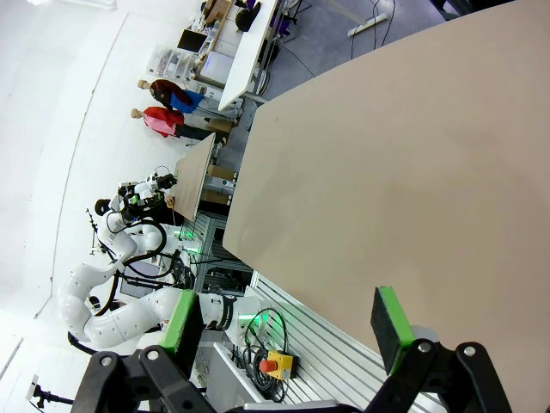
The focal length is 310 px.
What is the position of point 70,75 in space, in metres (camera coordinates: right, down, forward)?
(-3.167, -2.068, 3.734)

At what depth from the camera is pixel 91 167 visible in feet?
13.561

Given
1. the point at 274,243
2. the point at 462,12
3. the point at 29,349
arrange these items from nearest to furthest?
the point at 274,243, the point at 462,12, the point at 29,349

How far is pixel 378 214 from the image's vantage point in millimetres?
528

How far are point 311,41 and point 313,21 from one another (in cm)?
33.6

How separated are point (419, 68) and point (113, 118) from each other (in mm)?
4770

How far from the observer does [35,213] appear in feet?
12.171

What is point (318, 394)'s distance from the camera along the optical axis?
2.376 ft

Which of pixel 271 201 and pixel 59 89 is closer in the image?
pixel 271 201

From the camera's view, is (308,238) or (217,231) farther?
(217,231)

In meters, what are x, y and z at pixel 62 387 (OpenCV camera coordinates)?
(-2.403, 1.990, 2.493)

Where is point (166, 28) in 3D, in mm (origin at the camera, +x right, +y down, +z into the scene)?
(-1818, -2993, 4337)

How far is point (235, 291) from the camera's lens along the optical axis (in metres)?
2.558

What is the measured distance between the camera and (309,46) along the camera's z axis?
299.6cm

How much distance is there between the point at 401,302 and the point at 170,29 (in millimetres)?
5376

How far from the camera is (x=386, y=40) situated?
6.211 feet

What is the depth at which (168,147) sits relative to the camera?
4851mm

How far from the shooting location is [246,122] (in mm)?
4411

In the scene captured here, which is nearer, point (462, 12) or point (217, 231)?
point (462, 12)

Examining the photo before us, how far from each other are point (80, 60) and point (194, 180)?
361.3 centimetres

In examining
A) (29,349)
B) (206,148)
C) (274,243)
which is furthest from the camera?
(29,349)

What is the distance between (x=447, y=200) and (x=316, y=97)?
533mm

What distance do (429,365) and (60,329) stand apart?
16.128 feet
